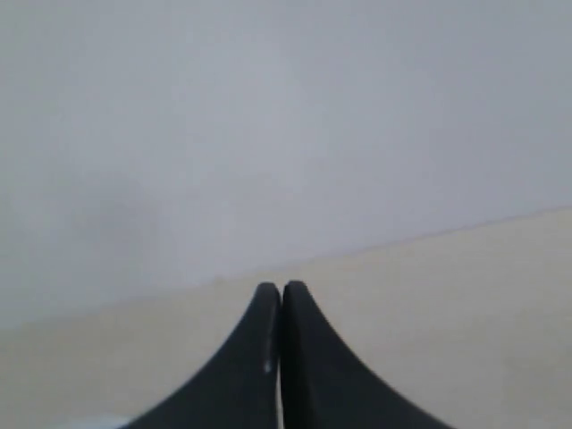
Tell me the distance between the camera and the point at column 351, row 98. (Unit: inches)
Approximately 23.8 inches.

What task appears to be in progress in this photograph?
No specific task is evident, as the gripper does not appear to be handling any clear object.

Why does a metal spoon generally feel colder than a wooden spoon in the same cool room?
Metal conducts heat away from the hand more quickly than wood does.

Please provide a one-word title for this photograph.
Emptiness

Give the depth of the table at column 465, row 296 relative to the camera. (Unit: inches)
Approximately 20.7 inches.

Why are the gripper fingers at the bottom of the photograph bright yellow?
The gripper fingers are not bright yellow; they are black.

